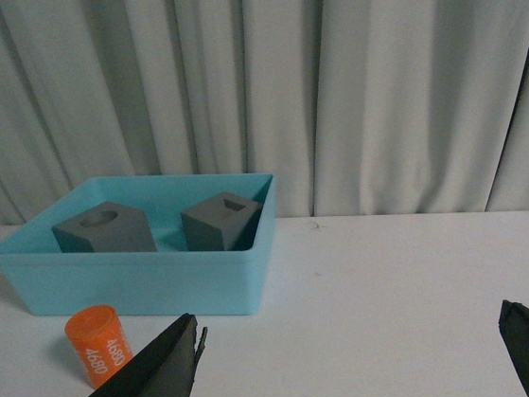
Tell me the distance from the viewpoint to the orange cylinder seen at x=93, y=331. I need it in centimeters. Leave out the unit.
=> 35.7
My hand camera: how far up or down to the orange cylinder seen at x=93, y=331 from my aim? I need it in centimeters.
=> down by 19.1
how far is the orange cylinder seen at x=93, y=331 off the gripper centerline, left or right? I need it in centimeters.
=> left by 20.9
